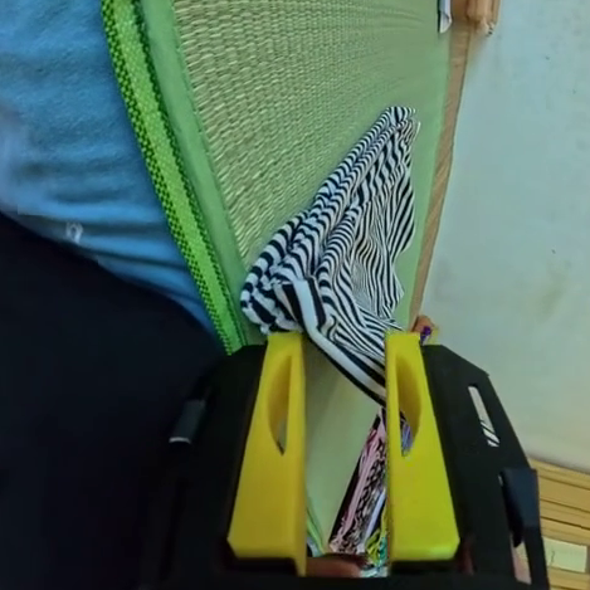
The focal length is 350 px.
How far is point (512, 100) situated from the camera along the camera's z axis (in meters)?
1.087

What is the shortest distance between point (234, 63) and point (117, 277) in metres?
0.145

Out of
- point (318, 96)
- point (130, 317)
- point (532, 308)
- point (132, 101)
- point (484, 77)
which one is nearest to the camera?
point (132, 101)

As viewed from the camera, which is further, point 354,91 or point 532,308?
point 532,308

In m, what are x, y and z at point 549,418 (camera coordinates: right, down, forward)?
(1.686, 0.783, 1.871)

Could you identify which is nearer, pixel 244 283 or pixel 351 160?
pixel 244 283

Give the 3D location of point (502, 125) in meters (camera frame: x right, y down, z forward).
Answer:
(0.775, -0.694, 1.162)

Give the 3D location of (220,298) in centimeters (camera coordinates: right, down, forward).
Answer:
(-4.5, 0.2, 21.7)

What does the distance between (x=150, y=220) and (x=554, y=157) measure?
1506 mm

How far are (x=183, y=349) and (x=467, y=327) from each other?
6.266 feet

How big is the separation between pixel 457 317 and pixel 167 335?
6.161 feet

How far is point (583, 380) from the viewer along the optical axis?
156.8cm

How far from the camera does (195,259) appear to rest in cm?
19.1

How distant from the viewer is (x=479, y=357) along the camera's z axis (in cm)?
189.2

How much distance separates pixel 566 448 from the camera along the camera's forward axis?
1.930 meters

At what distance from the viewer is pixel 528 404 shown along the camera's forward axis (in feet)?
6.238

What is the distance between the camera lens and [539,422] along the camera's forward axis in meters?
1.938

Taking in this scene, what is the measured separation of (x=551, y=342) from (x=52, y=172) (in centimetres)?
206.4

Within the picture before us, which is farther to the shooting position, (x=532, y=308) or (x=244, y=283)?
(x=532, y=308)

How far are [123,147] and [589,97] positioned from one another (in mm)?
1514

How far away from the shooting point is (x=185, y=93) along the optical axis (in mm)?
155

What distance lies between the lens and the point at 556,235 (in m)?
1.265

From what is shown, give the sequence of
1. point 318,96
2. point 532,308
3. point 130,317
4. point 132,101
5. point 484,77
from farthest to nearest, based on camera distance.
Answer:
point 532,308, point 484,77, point 318,96, point 130,317, point 132,101
